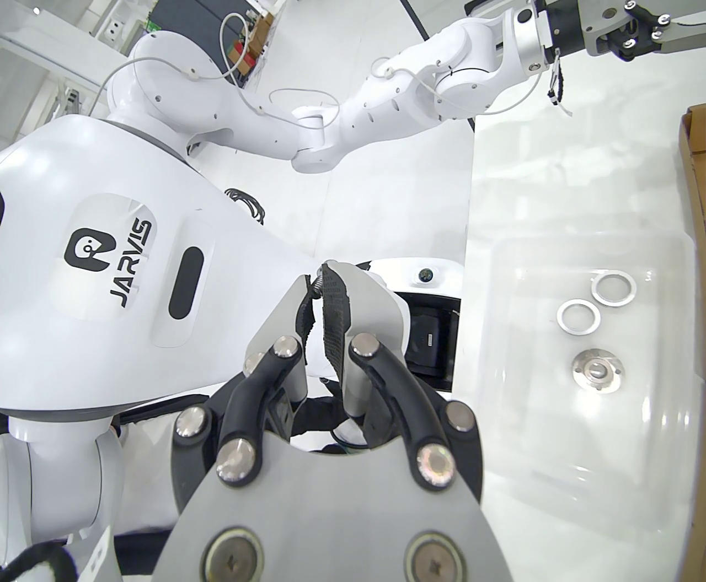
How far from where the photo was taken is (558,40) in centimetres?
24.3

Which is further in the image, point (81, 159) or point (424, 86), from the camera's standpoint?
point (424, 86)

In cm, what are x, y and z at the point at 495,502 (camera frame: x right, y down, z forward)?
(23.2, 32.1, 36.0)

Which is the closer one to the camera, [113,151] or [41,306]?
[41,306]

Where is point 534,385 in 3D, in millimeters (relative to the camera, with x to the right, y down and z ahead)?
(285, 149, 365)

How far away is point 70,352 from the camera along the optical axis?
195 mm

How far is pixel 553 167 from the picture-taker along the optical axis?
414 millimetres

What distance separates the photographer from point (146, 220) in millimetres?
221

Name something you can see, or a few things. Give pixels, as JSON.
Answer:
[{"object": "small coiled metal spring", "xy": [316, 285]}]

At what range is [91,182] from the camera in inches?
8.32

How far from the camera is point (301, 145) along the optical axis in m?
0.487

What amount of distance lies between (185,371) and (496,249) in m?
0.489

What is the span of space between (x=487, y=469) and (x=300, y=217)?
205.5cm

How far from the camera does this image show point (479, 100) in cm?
31.9

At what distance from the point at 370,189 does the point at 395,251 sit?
50.1 cm

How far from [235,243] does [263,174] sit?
9.826ft

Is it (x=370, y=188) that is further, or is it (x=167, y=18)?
(x=167, y=18)

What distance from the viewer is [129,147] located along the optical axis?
235 millimetres
